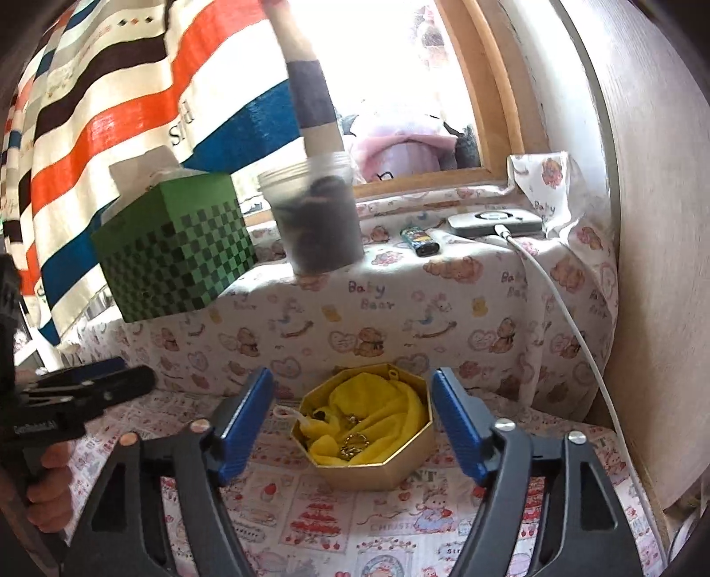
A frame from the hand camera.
What's the camera's distance to the surface at (251, 149)? A rough figure will do. Tell me briefly. -> The depth is 26 cm.
Locate the green checkered box and estimate the distance from the camera (cm). (Use NOT_FOUND if it's out of view.) -> (177, 253), 21 cm
what's the real distance the surface at (149, 195) to the small lighter located at (417, 240)
A rough figure will do. Tell me briefly. (Use NOT_FOUND if it's out of view.) -> Looks like 26 cm.
Locate the eight-sided gold box and estimate the distance from the camera (cm). (Use NOT_FOUND if it's out of view.) -> (381, 473), 16 cm
